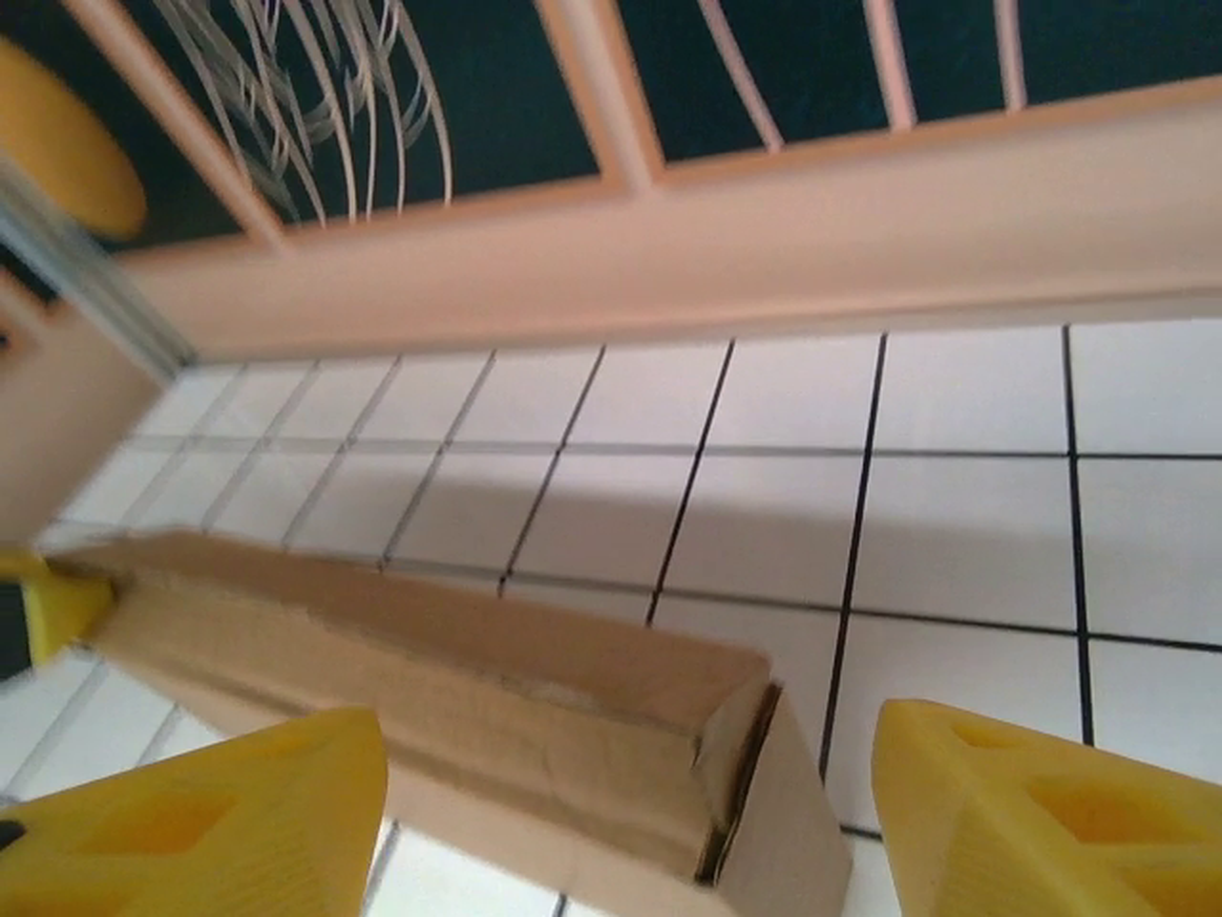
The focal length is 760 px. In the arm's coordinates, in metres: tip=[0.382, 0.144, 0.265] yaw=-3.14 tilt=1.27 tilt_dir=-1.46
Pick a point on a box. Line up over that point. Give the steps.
Box: pixel (440, 707)
Going straight down, the gripper lands: below the picture
Error right in the picture: about -0.082 m
Error up in the picture: about 0.060 m
Picture right, in the arm's axes = (cos(yaw), sin(yaw)) = (cos(-3.14), sin(-3.14)) = (-1.000, -0.002)
Picture up, in the arm's axes = (-sin(yaw), cos(yaw)) = (0.002, -1.000)
Move = error right * picture right + error up * picture up = -0.082 * (-1.000, -0.002) + 0.060 * (0.002, -1.000) = (0.082, -0.060) m
Goal = tip + move = (0.382, 0.144) + (0.082, -0.060) = (0.464, 0.084) m
Length of the move = sqrt(0.082^2 + (-0.060)^2) = 0.102 m
Lined up already (within 0.02 m)? 0.102 >= 0.02, so no
